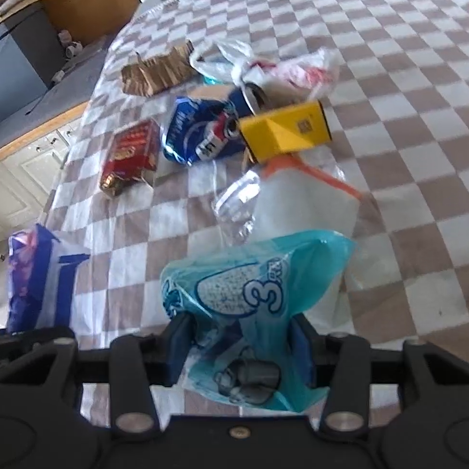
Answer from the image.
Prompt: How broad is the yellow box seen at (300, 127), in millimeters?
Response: 28 millimeters.

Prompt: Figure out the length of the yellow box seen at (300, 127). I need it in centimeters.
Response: 5.2 centimeters.

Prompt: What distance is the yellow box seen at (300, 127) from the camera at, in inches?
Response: 8.2 inches.

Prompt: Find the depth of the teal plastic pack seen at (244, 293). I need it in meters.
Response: 0.128 meters.

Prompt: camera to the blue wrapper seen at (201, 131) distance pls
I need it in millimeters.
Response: 319 millimeters.

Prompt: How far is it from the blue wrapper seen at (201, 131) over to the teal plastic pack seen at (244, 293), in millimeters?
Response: 226 millimeters.

